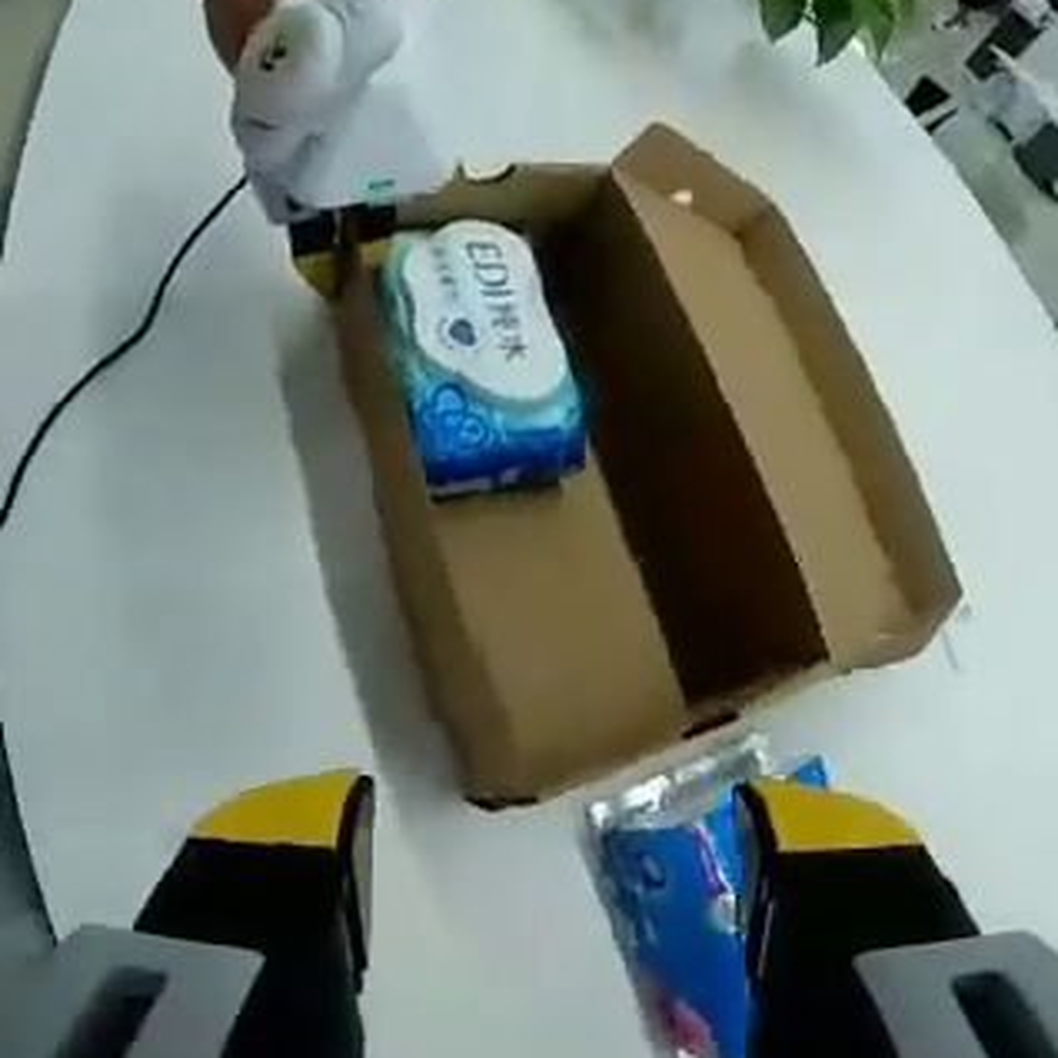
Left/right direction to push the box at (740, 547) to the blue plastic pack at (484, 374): left.
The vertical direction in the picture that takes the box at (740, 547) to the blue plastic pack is up.
